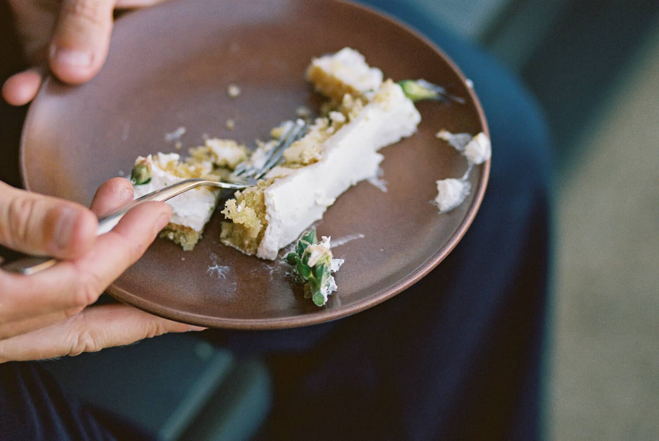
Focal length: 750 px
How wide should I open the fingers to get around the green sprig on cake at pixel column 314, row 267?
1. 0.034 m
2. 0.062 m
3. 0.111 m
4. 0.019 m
4
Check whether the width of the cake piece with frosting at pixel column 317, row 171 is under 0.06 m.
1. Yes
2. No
1
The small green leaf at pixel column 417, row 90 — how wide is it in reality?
0.008 m
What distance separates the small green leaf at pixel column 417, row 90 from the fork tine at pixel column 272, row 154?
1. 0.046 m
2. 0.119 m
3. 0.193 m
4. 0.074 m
4
